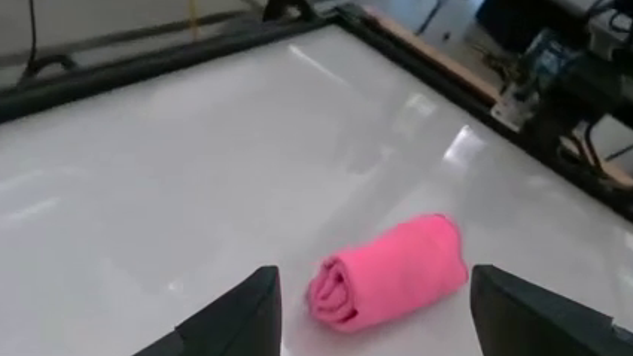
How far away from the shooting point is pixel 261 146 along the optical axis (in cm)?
46.0

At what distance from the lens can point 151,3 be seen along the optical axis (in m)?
2.378

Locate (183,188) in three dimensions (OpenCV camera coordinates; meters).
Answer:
(-0.103, 0.009, 0.379)

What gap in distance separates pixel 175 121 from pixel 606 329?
1.343 feet

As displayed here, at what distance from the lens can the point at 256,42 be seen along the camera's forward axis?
0.601m

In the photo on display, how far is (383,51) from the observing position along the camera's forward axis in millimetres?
744

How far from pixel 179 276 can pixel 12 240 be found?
99 millimetres

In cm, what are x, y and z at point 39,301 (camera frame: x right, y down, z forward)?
(-15.6, 7.0, 27.0)

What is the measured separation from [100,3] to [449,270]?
2280 mm

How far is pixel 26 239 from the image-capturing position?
0.294 metres

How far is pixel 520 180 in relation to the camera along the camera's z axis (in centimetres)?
62.2

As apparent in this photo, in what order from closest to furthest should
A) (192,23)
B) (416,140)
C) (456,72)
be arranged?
(416,140)
(456,72)
(192,23)

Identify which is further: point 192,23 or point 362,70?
point 192,23

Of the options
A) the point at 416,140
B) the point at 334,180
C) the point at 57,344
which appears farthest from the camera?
the point at 416,140

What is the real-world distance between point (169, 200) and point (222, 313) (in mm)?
303

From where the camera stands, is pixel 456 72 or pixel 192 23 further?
pixel 192 23

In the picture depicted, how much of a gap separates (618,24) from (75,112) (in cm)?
60.4

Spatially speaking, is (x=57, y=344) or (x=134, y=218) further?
(x=134, y=218)

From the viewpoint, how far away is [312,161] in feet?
1.554

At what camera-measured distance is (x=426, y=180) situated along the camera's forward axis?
1.745 feet

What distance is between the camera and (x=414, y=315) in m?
0.376

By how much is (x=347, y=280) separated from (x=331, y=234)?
0.320ft

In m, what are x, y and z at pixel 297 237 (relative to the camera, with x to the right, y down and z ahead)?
(-0.015, 0.048, 0.388)
